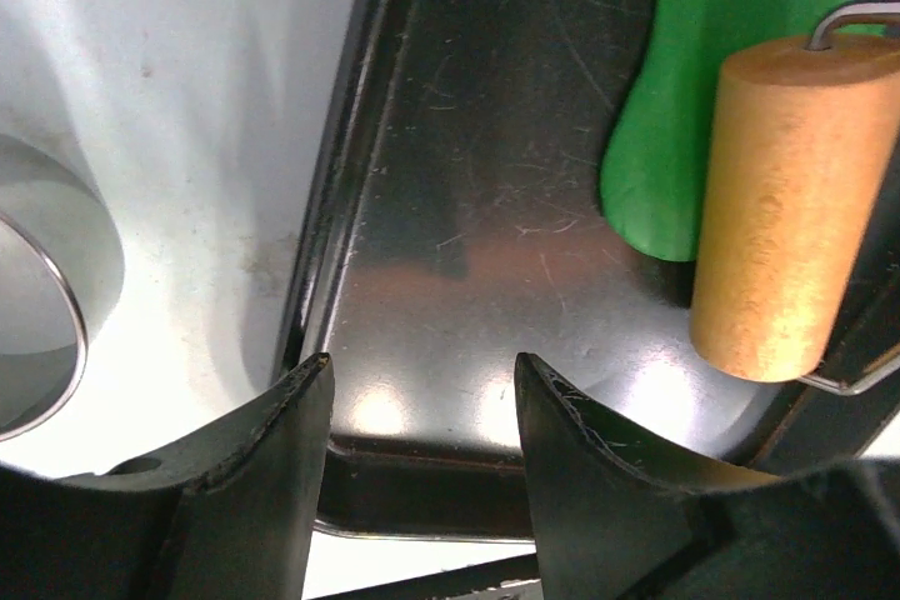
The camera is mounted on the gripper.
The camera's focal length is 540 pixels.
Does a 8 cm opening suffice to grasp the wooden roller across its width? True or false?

True.

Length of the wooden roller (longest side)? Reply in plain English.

Best guess, 9.7 cm.

